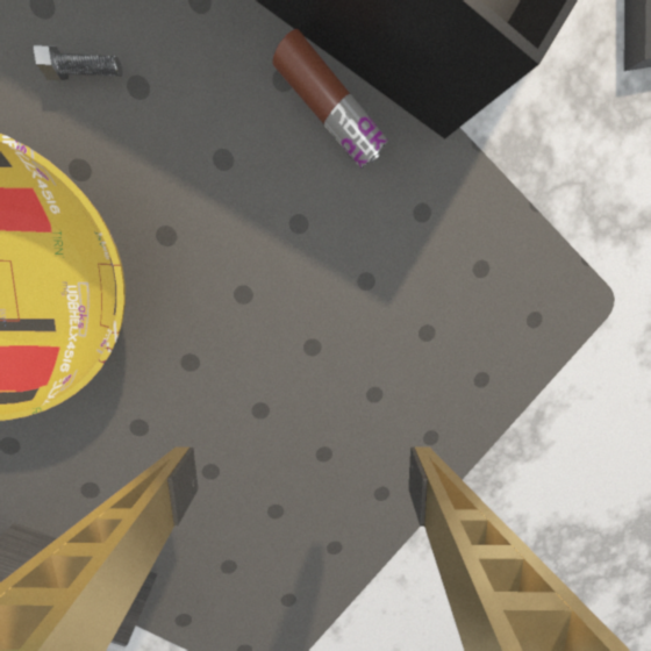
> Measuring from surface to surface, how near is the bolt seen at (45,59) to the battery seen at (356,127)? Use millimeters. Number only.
55
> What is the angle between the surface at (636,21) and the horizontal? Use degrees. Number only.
90
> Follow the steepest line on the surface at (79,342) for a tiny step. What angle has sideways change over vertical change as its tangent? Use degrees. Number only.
54
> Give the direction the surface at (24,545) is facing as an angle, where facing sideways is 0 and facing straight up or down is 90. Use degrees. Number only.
0
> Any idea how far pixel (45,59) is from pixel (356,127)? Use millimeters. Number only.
109
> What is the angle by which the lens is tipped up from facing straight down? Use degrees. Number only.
13
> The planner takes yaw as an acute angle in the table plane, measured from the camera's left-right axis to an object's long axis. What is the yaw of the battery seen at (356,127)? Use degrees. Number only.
46
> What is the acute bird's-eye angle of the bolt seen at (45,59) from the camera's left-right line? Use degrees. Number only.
1
